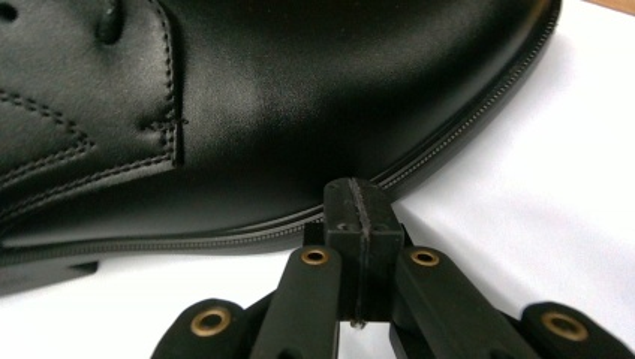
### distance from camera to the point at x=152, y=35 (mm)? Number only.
93

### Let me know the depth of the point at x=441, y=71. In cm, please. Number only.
11.1

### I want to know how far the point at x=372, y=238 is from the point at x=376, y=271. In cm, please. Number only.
0.9

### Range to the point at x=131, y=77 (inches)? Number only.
4.6

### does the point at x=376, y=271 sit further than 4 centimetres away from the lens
yes

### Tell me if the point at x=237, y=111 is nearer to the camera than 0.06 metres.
no

